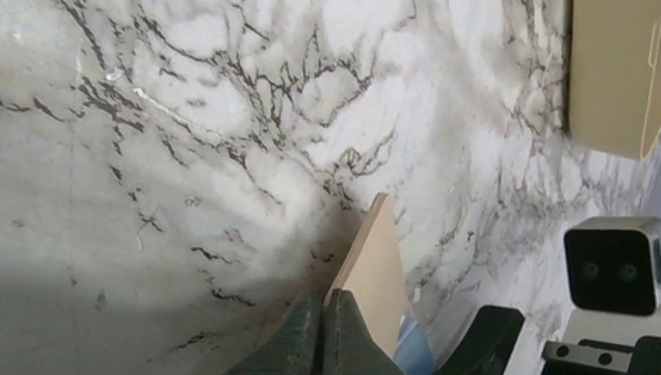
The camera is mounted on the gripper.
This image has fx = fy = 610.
Q: i need the depth for the spot at (x=425, y=295)
Round it.
A: 24 centimeters
Q: Need the farther of the spot at (x=9, y=202) and the spot at (x=656, y=327) from the camera.
A: the spot at (x=656, y=327)
Q: Where along the depth axis is the spot at (x=281, y=169), counting from the camera? Round it.
A: 15 centimeters
Q: Can you measure the spot at (x=41, y=79) to the spot at (x=9, y=202)? Round it.
A: 2 centimeters
Q: How far away from the viewer does the spot at (x=375, y=55) sit? Round it.
A: 17 centimeters
